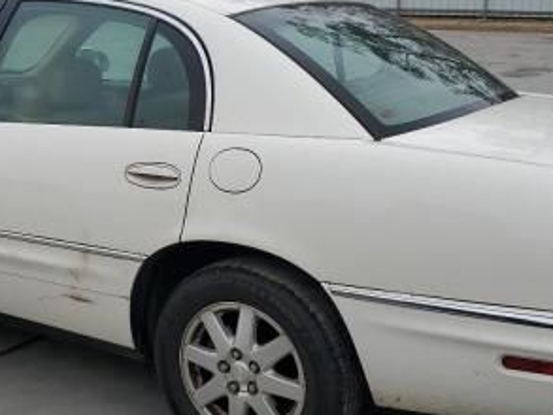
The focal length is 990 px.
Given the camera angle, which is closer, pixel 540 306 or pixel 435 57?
pixel 540 306

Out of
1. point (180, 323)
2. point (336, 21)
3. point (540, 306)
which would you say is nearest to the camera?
point (540, 306)

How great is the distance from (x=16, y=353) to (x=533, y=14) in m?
21.9

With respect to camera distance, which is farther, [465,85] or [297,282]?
[465,85]

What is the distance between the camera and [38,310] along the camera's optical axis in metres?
3.45

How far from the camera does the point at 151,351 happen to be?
11.0 feet

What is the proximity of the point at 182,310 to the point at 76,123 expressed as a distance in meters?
0.76

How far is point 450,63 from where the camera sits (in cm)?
382

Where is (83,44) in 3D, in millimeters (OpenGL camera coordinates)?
(-677, 574, -3453)

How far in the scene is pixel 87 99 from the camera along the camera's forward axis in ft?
11.0

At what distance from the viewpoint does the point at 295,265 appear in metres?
2.85

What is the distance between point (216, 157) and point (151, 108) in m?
0.35

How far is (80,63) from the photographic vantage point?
3.45m

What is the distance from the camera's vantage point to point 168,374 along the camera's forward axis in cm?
315

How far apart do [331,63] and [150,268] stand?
0.88 meters

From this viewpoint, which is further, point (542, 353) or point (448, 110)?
point (448, 110)

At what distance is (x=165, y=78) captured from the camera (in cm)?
319

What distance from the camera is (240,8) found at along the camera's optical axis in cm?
333

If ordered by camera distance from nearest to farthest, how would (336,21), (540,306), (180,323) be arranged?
(540,306) < (180,323) < (336,21)

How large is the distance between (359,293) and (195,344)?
0.61m

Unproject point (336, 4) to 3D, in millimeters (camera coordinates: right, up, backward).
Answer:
(228, 777, -3834)

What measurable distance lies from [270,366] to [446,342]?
549 mm

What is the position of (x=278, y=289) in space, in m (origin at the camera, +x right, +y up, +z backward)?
(0.00, -0.24, -2.87)
